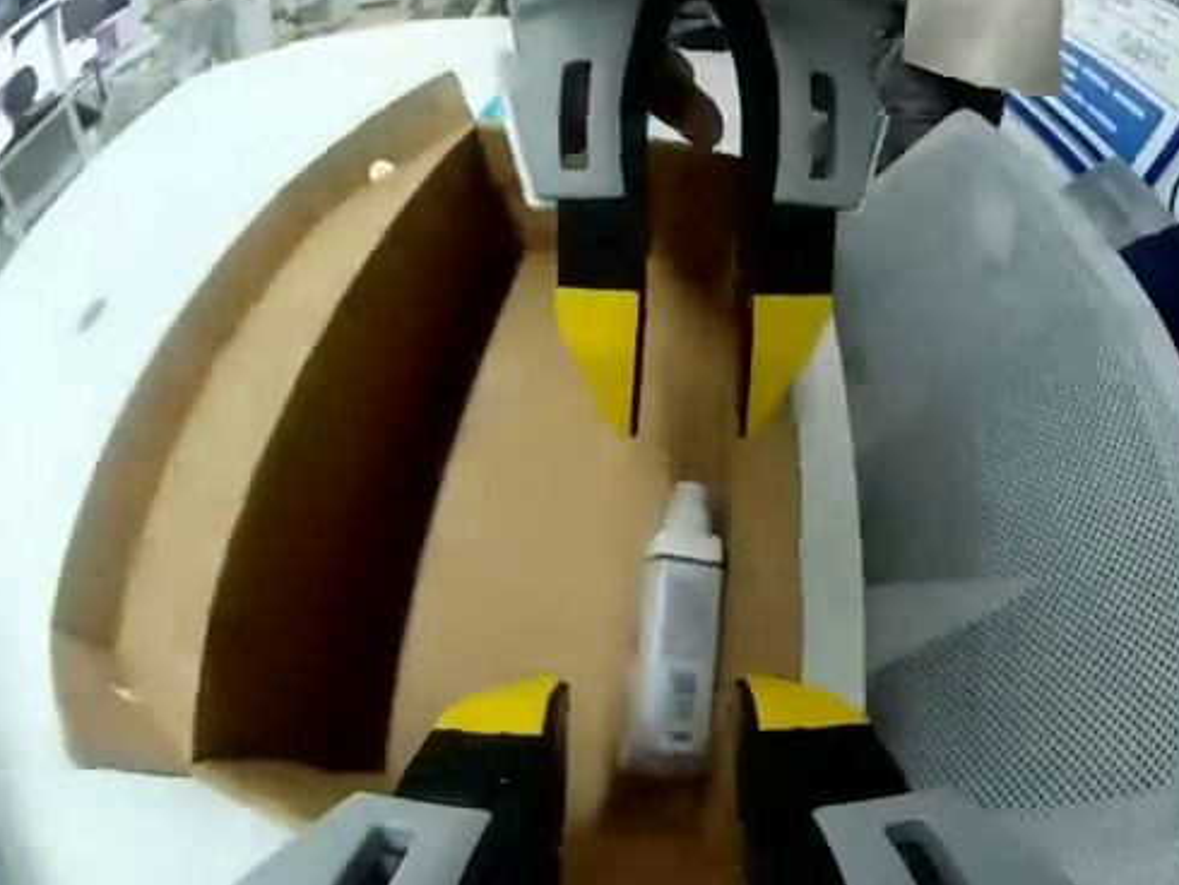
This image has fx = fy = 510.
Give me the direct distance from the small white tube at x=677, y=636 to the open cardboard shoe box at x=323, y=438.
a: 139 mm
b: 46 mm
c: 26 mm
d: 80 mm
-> a
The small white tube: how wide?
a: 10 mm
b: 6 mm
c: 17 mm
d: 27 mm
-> d
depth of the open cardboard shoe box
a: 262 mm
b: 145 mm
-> b
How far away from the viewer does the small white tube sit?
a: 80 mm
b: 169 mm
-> b
